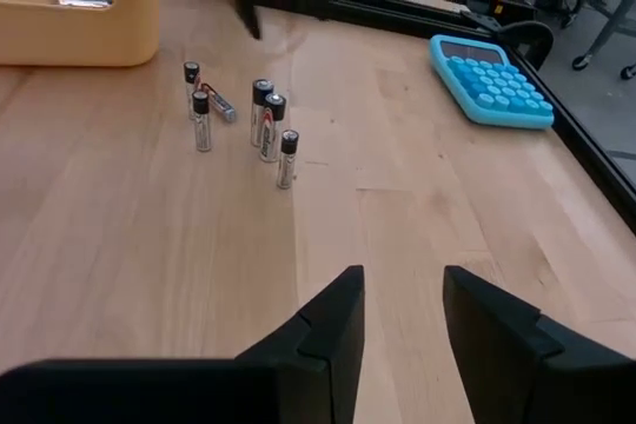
From the camera's viewpoint, should the small dark cylindrical battery at column 273, row 117 be moved right or left to close the sideways gap to the calculator?
Answer:
Right
Would pushing the small dark cylindrical battery at column 273, row 117 to the left, as seen from the camera, move it toward the calculator?
Answer:
No
If the small dark cylindrical battery at column 273, row 117 gets picked up only if it is not farther from the camera than the calculator, does the small dark cylindrical battery at column 273, row 117 get picked up?
Answer:
Yes
